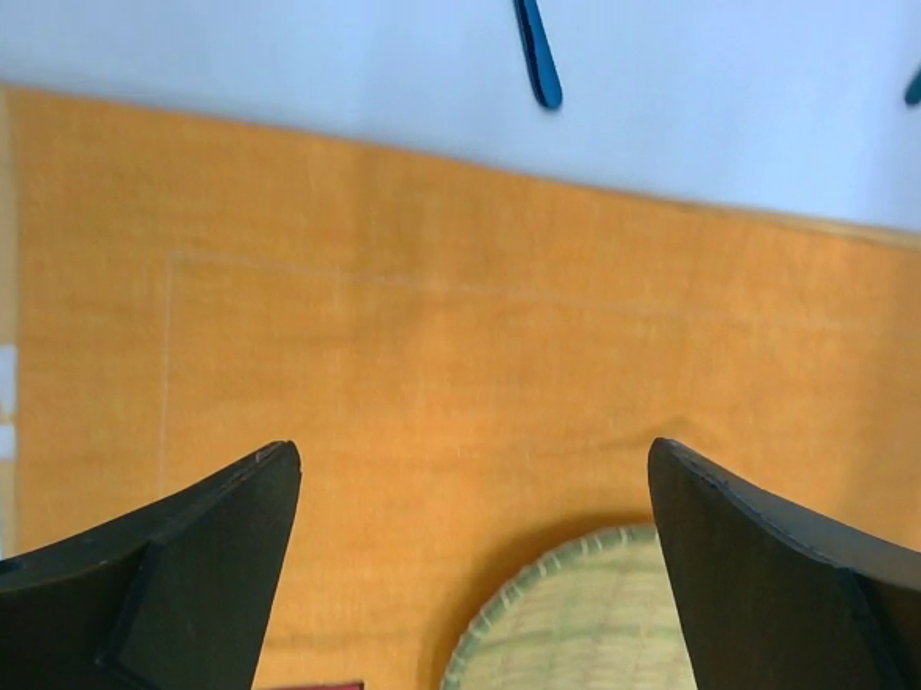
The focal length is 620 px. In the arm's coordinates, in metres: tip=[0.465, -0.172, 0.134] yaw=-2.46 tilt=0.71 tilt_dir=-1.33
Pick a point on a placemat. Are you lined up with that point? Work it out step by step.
Placemat: at (427, 312)
Where the gripper would land if lowered vertically: (381, 364)
Offset right in the image ≈ 0.020 m
Offset up in the image ≈ 0.020 m
Image right, in the arm's axes = (cos(yaw), sin(yaw)) = (cos(-2.46), sin(-2.46)) = (-0.777, -0.630)
Image up, in the arm's axes = (-sin(yaw), cos(yaw)) = (0.630, -0.777)
Move = offset right * image right + offset up * image up = 0.020 * (-0.777, -0.630) + 0.020 * (0.630, -0.777) = (-0.003, -0.028) m
Goal = tip + move = (0.465, -0.172) + (-0.003, -0.028) = (0.462, -0.200) m
Length of the move = sqrt((-0.003)^2 + (-0.028)^2) = 0.028 m
Lined up (within 0.02 m)? 0.028 >= 0.02, so no
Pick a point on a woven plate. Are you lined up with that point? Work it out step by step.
Woven plate: at (578, 659)
Where the gripper would land if lowered vertically: (381, 364)
Offset right in the image ≈ 0.099 m
Offset up in the image ≈ -0.170 m
Image right, in the arm's axes = (cos(yaw), sin(yaw)) = (cos(-2.46), sin(-2.46)) = (-0.777, -0.630)
Image up, in the arm's axes = (-sin(yaw), cos(yaw)) = (0.630, -0.777)
Move = offset right * image right + offset up * image up = 0.099 * (-0.777, -0.630) + (-0.170) * (0.630, -0.777) = (-0.184, 0.070) m
Goal = tip + move = (0.465, -0.172) + (-0.184, 0.070) = (0.281, -0.102) m
Length of the move = sqrt((-0.184)^2 + 0.070^2) = 0.197 m
Lined up (within 0.02 m)? 0.197 >= 0.02, so no
